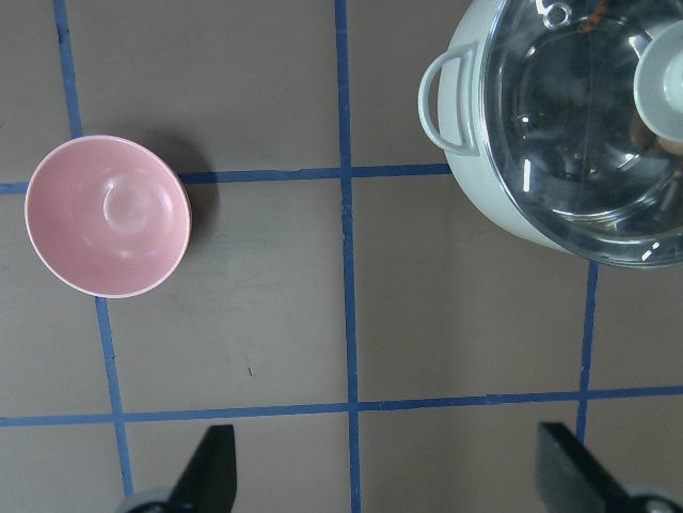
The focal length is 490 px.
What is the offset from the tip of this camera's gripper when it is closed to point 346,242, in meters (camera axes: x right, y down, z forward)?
(-0.012, -0.071, 0.311)

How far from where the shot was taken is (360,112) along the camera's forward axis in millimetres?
446

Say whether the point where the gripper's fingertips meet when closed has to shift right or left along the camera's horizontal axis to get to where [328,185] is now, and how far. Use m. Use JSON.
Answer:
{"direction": "left", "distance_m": 0.029}

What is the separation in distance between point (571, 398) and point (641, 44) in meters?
0.338

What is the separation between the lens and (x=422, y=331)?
0.492 meters

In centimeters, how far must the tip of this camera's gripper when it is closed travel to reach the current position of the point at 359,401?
35.7

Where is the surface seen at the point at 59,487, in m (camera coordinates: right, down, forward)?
(-0.303, 0.245, 0.519)

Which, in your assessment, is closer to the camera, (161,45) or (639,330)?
(161,45)

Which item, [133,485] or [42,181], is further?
[133,485]

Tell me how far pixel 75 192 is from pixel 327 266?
233 mm

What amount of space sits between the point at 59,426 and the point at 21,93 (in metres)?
0.327

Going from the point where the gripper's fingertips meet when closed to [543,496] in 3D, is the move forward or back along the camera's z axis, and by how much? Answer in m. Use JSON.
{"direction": "back", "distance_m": 0.019}

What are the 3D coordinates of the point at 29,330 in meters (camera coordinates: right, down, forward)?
(-0.310, 0.073, 0.481)

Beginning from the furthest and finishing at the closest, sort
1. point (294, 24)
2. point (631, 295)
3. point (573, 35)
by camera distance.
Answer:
1. point (631, 295)
2. point (294, 24)
3. point (573, 35)

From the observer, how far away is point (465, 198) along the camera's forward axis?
0.465m

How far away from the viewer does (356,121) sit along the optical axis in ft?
1.469

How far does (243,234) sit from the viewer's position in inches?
18.39

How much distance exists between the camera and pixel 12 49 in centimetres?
42.7

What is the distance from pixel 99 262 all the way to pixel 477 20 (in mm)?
366

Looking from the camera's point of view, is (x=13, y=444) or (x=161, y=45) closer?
(x=161, y=45)

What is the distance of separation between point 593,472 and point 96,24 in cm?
48.4

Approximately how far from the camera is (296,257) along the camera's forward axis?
1.552ft

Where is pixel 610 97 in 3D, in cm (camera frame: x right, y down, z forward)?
(21.9, -13.0, 40.7)

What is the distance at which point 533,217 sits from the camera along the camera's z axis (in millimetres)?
341

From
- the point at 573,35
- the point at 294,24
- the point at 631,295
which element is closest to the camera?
the point at 573,35

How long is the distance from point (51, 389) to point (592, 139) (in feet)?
1.837

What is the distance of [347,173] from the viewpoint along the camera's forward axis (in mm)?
457
